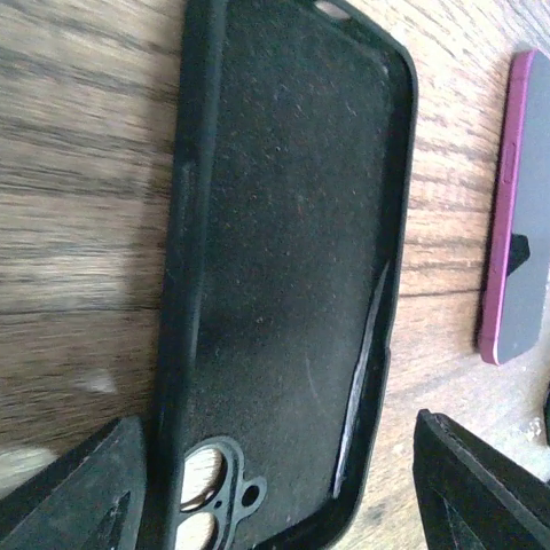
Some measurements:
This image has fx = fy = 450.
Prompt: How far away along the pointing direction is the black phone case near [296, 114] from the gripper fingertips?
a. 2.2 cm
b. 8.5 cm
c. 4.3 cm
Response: c

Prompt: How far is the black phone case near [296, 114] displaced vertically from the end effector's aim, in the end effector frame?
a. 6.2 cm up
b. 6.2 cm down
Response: a

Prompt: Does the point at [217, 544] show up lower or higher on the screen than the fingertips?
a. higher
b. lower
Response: b

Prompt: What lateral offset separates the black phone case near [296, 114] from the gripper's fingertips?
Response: 0.4 cm right

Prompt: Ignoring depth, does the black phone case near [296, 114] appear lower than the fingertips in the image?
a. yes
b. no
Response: b

